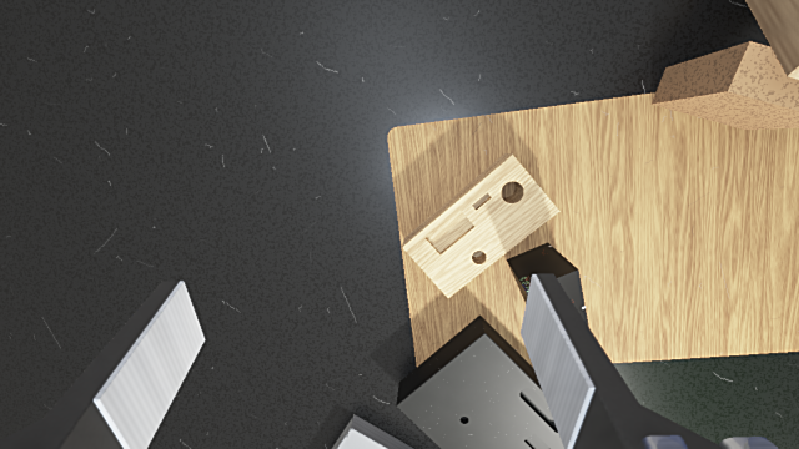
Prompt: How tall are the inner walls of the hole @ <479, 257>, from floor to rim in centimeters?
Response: 2.3 cm

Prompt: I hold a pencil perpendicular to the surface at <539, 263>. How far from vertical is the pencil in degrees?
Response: 90°

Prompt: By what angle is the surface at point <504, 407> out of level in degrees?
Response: 0°

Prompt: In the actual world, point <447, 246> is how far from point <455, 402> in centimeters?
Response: 15.8 cm

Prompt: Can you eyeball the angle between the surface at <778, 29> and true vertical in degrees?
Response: 0°

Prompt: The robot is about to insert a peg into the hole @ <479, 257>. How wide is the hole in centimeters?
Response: 1.3 cm

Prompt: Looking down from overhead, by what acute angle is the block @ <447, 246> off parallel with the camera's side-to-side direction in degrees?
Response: 42°

